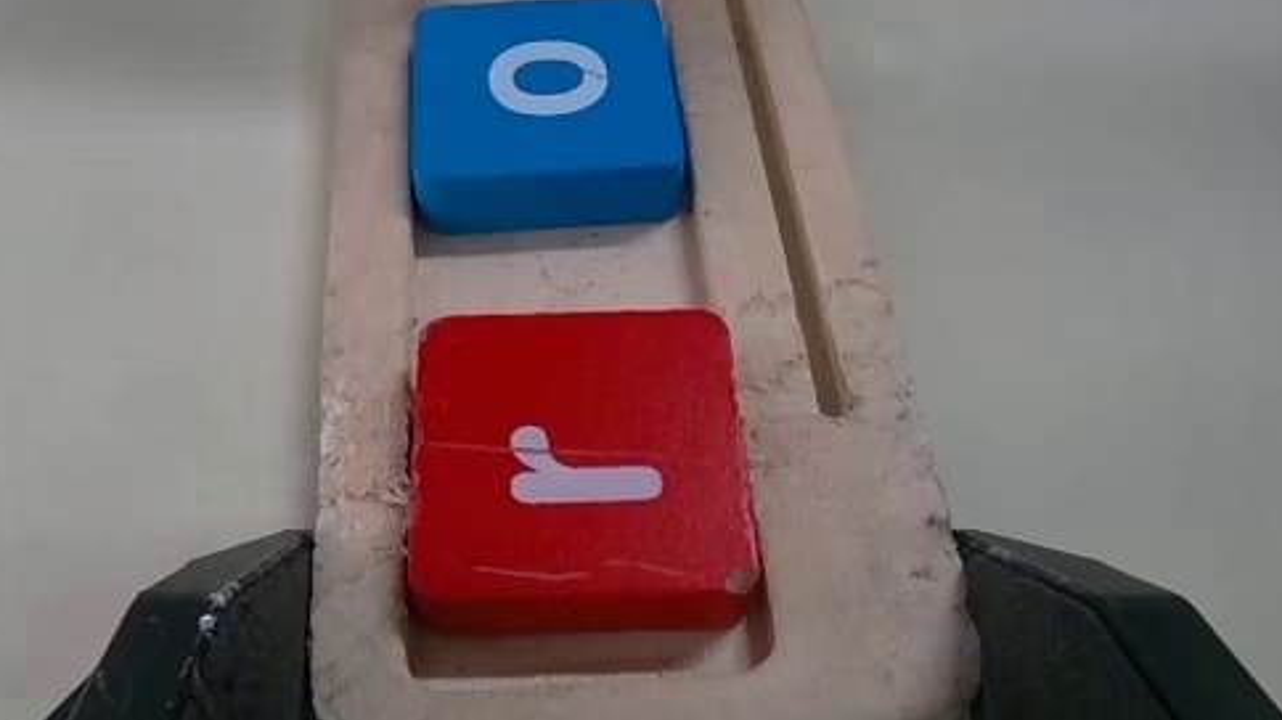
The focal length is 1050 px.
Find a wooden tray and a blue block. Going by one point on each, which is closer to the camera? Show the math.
Wooden tray: at (856, 647), depth ≈ 9.3 cm
Blue block: at (544, 101), depth ≈ 12.3 cm
Depths: 9.3 < 12.3
Closer: wooden tray
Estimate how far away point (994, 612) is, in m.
0.091
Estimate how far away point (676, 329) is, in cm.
10.3
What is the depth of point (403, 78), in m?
0.132
